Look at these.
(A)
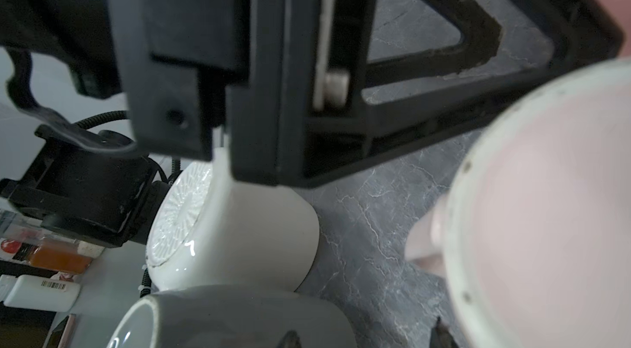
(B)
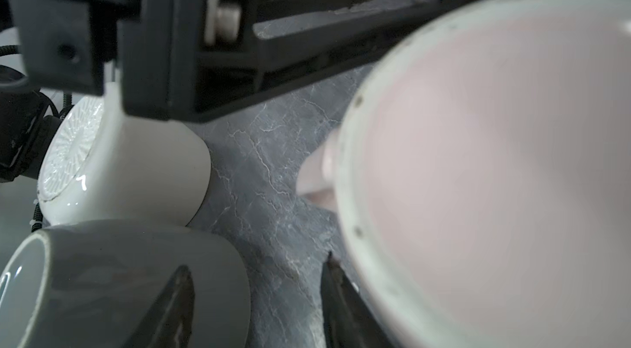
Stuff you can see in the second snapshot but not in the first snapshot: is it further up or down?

down

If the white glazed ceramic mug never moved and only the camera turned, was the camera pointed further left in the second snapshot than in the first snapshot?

no

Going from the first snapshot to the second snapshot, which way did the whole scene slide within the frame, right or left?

left

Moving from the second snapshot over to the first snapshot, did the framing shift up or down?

up

